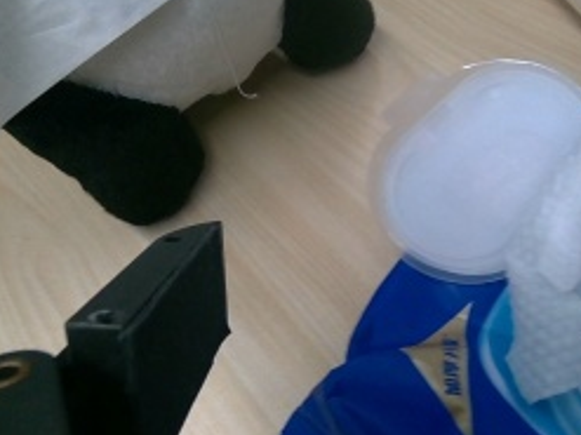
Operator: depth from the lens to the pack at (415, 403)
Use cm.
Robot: 12.8
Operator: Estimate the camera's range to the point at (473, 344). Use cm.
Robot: 14.2
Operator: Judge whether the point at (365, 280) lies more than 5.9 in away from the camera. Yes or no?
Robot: yes
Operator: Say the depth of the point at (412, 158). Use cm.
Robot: 17.0
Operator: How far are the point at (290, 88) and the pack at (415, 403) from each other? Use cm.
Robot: 17.3
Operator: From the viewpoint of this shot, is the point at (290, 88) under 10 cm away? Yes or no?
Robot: no
